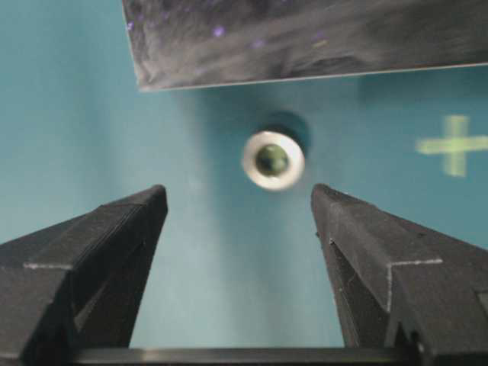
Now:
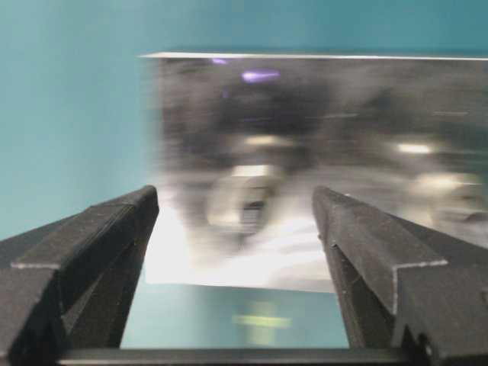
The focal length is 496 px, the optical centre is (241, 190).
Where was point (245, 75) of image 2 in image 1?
out of view
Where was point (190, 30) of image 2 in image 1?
out of view
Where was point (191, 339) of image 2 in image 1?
[198, 187]
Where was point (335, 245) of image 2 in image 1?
on the gripper
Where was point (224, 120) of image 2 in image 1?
out of view
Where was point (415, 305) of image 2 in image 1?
on the gripper
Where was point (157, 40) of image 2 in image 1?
out of view
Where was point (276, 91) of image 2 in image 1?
out of view
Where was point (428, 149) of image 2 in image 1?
out of view
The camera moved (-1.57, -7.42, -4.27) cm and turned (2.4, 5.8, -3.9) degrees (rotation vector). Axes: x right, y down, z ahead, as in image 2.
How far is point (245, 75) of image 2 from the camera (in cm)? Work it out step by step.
Same point in image 1: out of view, so can't triangulate
Depth by eye ≈ 19.1 cm
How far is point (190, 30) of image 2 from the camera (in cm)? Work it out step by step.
Same point in image 1: out of view, so can't triangulate
Depth by eye ≈ 20.8 cm
